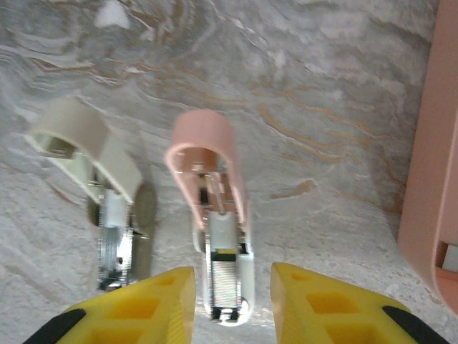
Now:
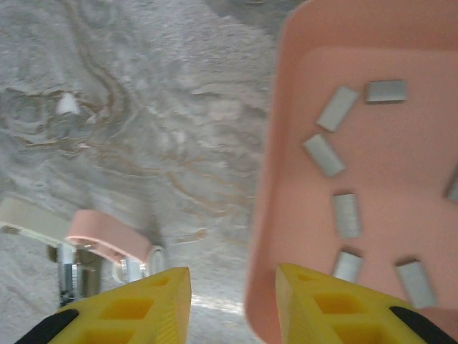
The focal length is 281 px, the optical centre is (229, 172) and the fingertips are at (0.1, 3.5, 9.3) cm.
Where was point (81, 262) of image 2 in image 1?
[137, 223]
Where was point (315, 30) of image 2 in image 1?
out of view
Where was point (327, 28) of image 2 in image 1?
out of view
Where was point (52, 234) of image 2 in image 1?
[113, 169]
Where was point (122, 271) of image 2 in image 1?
[201, 235]
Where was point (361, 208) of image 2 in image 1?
out of view
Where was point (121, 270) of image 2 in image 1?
[203, 232]
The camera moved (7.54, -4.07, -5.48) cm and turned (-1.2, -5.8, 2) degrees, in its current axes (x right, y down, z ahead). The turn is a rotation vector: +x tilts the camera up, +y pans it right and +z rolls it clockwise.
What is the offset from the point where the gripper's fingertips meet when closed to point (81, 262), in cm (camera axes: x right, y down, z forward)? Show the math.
Same point in image 1: (137, 223)
Lens distortion: small
Without the rotation = (137, 223) rotated by (1.2, 5.8, -2) degrees = (170, 218)
Disparity in x = 170 - 81 = 89 px
Pixels from centre = 170 - 229 = -59 px
Depth = (focal length · move right - pixels from centre · move ahead) / disparity = (281 · 7.54 - (-59) · (-5.48)) / 89 = (2118.74 - 323.32) / 89 = 1795.42 / 89 = 20.2 cm
Right of the camera ≈ -10.8 cm
Down from the camera ≈ 6.6 cm
Offset = (right, down, depth) - fingertips = (-10.8, 6.6, 20.2) - (0.1, 3.5, 9.3) = (-10.9, 3.1, 10.9) cm
Between the fingers? no
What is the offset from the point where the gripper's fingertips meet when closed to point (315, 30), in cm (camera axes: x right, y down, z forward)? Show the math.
Same point in image 1: out of view, so can't triangulate
Depth by eye ≈ 16.1 cm
Right of the camera = (x - centre x) · depth / focal length = (315 - 229) · 16.1 / 281 = 4.9 cm
Down from the camera = (y - centre y) · depth / focal length = (30 - 172) · 16.1 / 281 = -8.1 cm
Offset = (right, down, depth) - fingertips = (4.9, -8.1, 16.1) - (0.1, 3.5, 9.3) = (4.8, -11.6, 6.8) cm
Between the fingers? no
